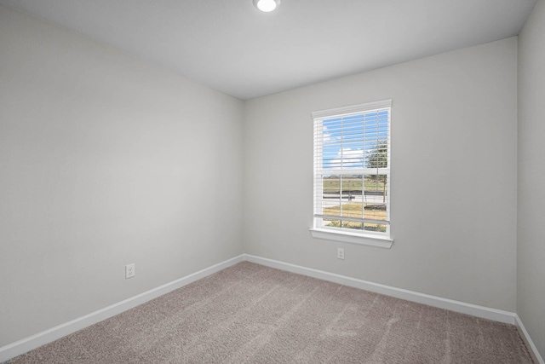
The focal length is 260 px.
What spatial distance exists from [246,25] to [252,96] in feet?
5.69

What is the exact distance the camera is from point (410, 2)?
1766mm

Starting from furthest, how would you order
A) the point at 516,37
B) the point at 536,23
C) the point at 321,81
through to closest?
the point at 321,81
the point at 516,37
the point at 536,23

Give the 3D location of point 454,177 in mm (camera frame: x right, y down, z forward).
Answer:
(1703, -40, 2414)

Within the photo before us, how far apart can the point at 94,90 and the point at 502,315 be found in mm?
4043

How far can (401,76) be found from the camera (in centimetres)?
267

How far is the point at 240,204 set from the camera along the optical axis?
3922 millimetres

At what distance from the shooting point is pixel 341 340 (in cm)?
200

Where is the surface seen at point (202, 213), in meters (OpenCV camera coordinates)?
(-0.90, 0.40, 3.30)

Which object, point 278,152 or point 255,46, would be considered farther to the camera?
point 278,152

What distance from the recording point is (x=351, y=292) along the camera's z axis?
9.27 ft

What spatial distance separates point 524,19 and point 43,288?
13.7ft

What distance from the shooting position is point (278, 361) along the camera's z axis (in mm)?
1776

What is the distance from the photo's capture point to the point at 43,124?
1964mm

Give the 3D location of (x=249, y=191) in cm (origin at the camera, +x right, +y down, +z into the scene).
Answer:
(-35, 14, 390)

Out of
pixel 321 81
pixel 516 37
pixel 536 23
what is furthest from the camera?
pixel 321 81

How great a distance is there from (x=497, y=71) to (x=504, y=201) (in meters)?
1.13

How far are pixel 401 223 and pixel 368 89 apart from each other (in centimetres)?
150

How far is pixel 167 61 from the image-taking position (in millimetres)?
2654

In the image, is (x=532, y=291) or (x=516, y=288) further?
(x=516, y=288)

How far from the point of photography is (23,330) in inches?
73.2

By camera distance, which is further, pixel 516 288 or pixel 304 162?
pixel 304 162

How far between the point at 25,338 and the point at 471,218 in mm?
3718
